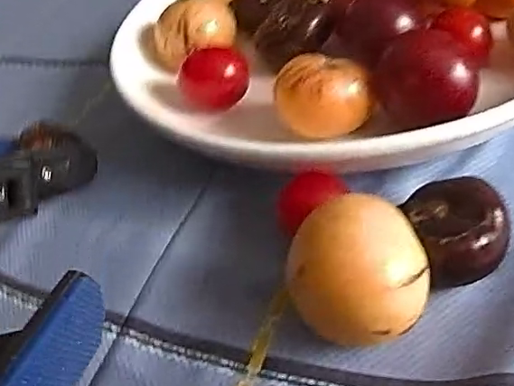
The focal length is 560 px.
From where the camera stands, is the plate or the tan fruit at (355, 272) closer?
The tan fruit.
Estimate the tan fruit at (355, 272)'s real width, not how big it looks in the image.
41 mm.
